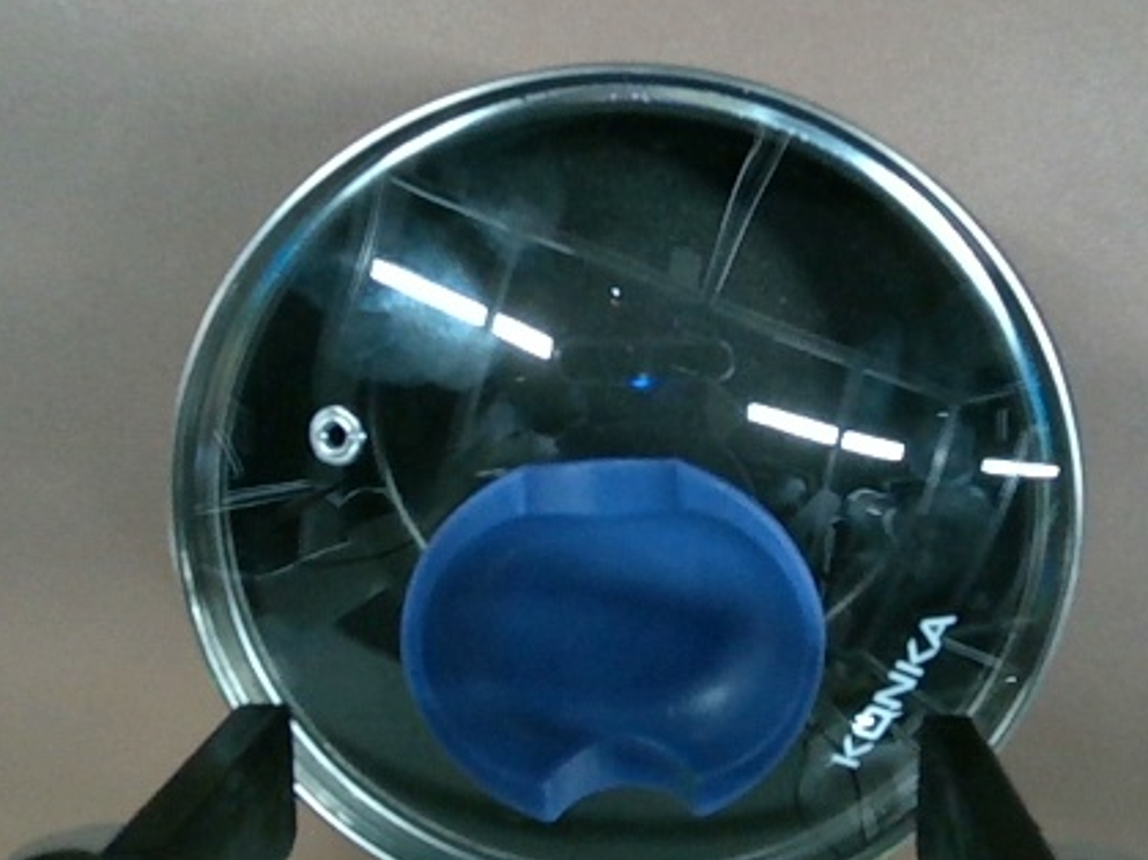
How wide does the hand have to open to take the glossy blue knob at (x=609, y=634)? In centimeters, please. 6.4 centimeters
